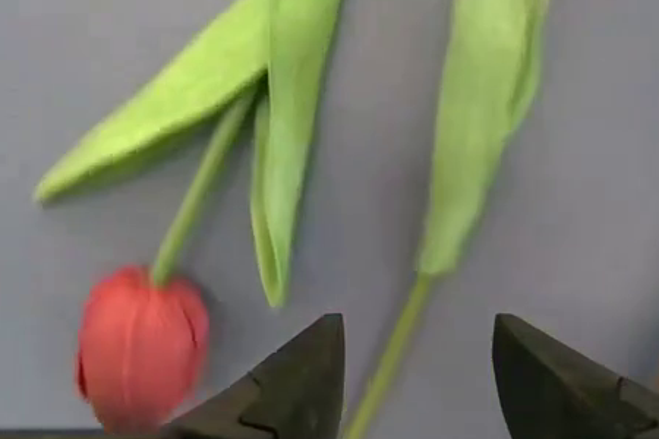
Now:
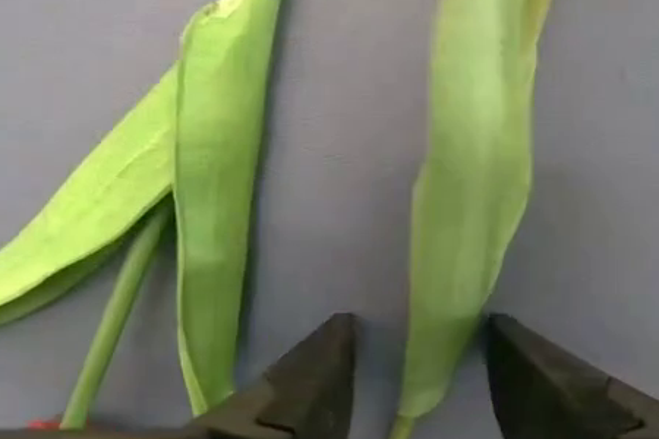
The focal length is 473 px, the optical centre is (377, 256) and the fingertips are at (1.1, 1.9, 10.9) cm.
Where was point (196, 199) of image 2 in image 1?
[284, 78]
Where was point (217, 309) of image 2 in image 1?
[287, 179]
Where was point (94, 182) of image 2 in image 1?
[200, 59]
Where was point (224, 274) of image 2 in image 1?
[296, 151]
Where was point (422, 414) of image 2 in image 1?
[440, 272]
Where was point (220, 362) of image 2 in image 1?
[287, 222]
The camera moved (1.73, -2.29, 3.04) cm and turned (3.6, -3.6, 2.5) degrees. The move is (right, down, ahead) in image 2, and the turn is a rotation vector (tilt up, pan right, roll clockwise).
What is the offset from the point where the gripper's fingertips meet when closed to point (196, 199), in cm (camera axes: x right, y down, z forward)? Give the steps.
In image 1: (284, 78)
Lens distortion: small
Without the rotation = (284, 78) rotated by (-3.6, 3.6, -2.5) degrees = (309, 116)
Shift in x = 309 - 196 = 113 px
Pixels from centre = 309 - 377 = -68 px
Depth = (focal length * move right - pixels from centre * move ahead) / shift = (473 * 1.73 - (-68) * 3.04) / 113 = (818.29 - (-206.72)) / 113 = 1025.01 / 113 = 9.1 cm
Right of the camera = (x - centre x) * depth / focal length = (196 - 377) * 9.1 / 473 = -3.5 cm
Down from the camera = (y - centre y) * depth / focal length = (199 - 256) * 9.1 / 473 = -1.1 cm
From the fingertips = (right, down, depth) - fingertips = (-3.5, -1.1, 9.1) - (1.1, 1.9, 10.9) = (-4.6, -3.0, -1.8) cm
If I closed now, would that point be between the fingertips? no
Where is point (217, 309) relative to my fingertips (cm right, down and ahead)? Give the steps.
In image 1: (287, 179)
Lens distortion: small
Without the rotation = (287, 179) rotated by (-3.6, 3.6, -2.5) degrees = (315, 213)
Shift in x = 315 - 217 = 98 px
Pixels from centre = 315 - 377 = -62 px
Depth = (focal length * move right - pixels from centre * move ahead) / shift = (473 * 1.73 - (-62) * 3.04) / 98 = (818.29 - (-188.48)) / 98 = 1006.77 / 98 = 10.3 cm
Right of the camera = (x - centre x) * depth / focal length = (217 - 377) * 10.3 / 473 = -3.5 cm
Down from the camera = (y - centre y) * depth / focal length = (309 - 256) * 10.3 / 473 = 1.2 cm
From the fingertips = (right, down, depth) - fingertips = (-3.5, 1.2, 10.3) - (1.1, 1.9, 10.9) = (-4.6, -0.7, -0.6) cm
If I closed now, would that point be between the fingertips? maybe
